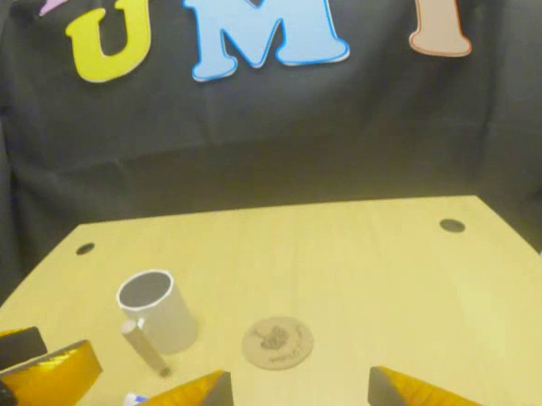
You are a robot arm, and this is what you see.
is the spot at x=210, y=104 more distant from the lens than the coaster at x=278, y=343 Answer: yes
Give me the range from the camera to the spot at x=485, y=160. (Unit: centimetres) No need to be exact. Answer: about 55 centimetres
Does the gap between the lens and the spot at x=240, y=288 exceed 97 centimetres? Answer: no
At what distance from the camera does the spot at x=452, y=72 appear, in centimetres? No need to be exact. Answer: about 48 centimetres
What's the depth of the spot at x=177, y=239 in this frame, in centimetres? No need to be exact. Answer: about 63 centimetres
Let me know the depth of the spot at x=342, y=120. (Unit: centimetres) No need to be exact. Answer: about 60 centimetres
